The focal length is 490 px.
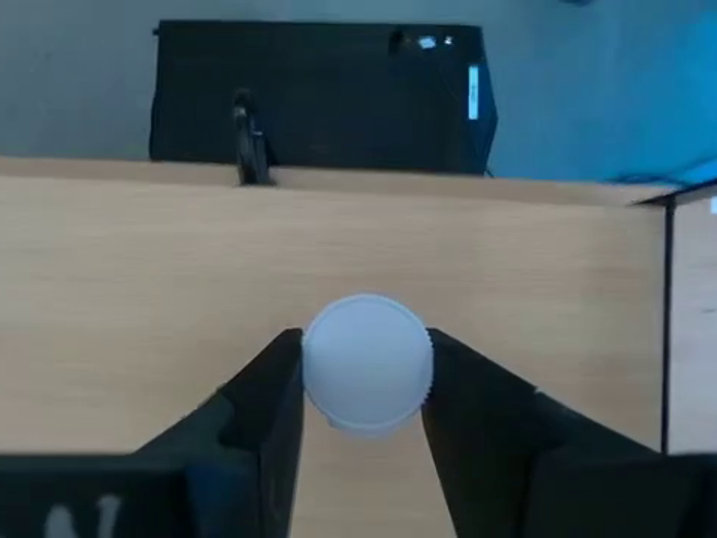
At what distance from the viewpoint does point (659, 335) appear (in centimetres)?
15.7

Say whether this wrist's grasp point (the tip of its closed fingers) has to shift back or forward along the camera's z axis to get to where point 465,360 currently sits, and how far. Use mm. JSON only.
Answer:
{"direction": "back", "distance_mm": 21}

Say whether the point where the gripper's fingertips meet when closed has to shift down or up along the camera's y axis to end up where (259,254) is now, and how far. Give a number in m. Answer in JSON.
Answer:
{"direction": "up", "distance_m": 0.022}

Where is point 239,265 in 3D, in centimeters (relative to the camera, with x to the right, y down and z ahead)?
(-3.8, -0.1, 15.3)

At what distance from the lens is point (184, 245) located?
0.499 feet

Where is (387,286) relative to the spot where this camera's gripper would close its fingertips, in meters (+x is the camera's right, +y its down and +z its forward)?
(0.008, -0.012, 0.044)

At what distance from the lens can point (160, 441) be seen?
0.06 m

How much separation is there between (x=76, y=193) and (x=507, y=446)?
0.489ft

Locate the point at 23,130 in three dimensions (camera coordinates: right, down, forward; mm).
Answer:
(-813, -335, 1094)

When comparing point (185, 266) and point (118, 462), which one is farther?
point (185, 266)

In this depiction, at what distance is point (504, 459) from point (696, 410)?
125 millimetres

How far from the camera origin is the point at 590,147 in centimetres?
120.2

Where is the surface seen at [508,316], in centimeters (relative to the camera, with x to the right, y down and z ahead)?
(4.6, 1.5, 15.6)

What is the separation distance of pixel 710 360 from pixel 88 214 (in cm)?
20.3

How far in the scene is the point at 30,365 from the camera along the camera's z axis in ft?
0.49

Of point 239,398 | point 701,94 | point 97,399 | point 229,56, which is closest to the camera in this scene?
point 239,398

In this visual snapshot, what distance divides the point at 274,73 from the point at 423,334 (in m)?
0.65

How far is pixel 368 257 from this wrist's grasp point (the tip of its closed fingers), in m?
0.05

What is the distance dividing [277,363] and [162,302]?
84 mm

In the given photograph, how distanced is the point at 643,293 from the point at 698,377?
0.03 meters

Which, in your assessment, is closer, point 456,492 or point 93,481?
point 93,481

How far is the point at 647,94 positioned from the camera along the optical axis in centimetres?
121.7

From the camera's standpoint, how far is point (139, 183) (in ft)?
0.50

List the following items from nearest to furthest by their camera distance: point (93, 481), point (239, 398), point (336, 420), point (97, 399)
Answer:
point (93, 481) → point (239, 398) → point (336, 420) → point (97, 399)

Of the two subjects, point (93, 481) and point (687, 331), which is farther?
point (687, 331)

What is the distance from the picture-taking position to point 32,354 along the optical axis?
14.8 cm

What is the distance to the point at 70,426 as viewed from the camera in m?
0.15
